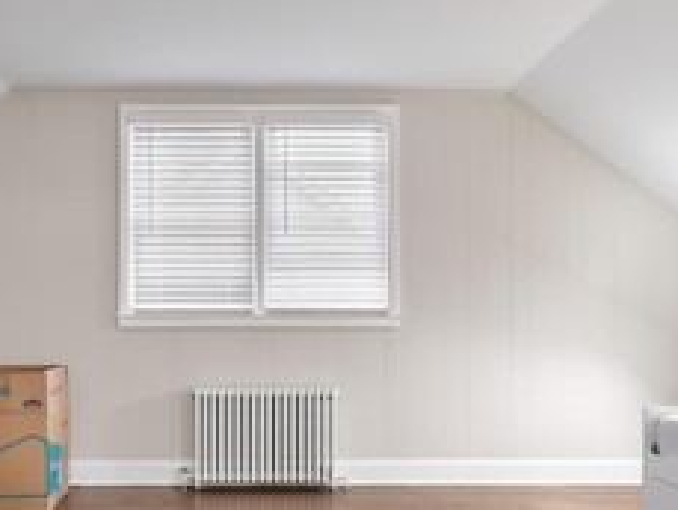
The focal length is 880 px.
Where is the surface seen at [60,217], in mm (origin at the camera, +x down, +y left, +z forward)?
(-213, 1668, 5106)

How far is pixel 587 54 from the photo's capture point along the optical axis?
448 centimetres

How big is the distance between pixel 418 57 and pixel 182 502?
105 inches

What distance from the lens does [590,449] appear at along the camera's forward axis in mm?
5315

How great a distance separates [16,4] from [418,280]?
2693 millimetres

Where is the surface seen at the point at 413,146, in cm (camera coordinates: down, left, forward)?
(-63, -41, 535)

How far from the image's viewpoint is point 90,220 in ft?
16.8

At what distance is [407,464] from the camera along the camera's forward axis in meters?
5.19

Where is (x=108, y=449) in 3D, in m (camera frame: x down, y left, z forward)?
(1.15, 1.38, 5.02)

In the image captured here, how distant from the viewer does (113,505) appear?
4.49 meters

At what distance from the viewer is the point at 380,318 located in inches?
205

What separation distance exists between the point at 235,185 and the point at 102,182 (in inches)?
31.2

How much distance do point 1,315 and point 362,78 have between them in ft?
8.24

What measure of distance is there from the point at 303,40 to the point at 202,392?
2035 mm

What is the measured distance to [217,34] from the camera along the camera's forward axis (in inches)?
167

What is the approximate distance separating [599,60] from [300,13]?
1.50 metres

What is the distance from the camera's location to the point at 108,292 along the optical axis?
5.09m

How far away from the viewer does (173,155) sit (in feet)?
17.1
